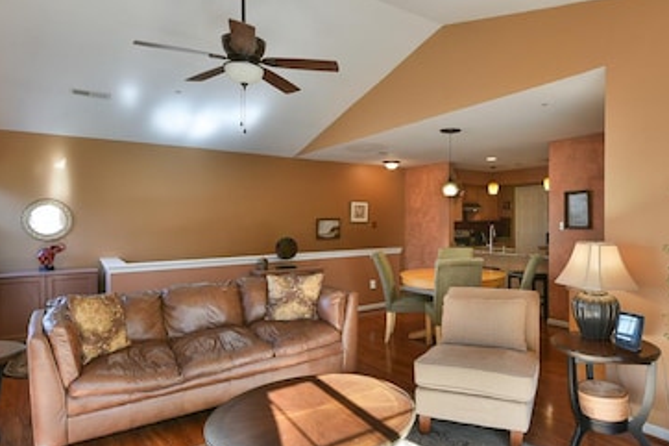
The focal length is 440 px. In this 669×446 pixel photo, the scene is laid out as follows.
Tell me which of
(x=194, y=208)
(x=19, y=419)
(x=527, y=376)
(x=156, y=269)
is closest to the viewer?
(x=527, y=376)

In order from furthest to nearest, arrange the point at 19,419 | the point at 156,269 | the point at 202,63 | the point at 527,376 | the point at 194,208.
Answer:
1. the point at 194,208
2. the point at 156,269
3. the point at 202,63
4. the point at 19,419
5. the point at 527,376

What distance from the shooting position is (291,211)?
762cm

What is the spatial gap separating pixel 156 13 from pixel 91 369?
2839 millimetres

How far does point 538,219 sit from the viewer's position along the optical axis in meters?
8.49

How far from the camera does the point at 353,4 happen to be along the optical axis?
155 inches

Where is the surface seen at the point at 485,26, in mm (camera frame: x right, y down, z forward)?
(1400, -1800, 3810)

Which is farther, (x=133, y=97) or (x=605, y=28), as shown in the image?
(x=133, y=97)

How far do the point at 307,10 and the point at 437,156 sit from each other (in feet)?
11.4

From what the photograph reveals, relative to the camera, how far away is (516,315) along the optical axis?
3.12 metres

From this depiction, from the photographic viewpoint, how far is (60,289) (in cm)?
581

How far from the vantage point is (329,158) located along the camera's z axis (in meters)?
7.55

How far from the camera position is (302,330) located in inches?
152

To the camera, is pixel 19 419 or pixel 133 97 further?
pixel 133 97

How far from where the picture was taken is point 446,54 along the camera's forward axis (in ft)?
14.0

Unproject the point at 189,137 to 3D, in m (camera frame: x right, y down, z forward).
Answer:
(-1.94, -1.21, 6.60)

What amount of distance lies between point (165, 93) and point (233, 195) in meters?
2.22

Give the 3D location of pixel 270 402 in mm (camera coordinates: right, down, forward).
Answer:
(-310, 959, 2488)

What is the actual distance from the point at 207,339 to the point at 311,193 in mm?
4350

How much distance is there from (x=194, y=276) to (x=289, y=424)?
3936mm

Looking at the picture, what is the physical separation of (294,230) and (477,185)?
13.5ft

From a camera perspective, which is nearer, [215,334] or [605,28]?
[605,28]

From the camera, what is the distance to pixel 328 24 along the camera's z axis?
165 inches
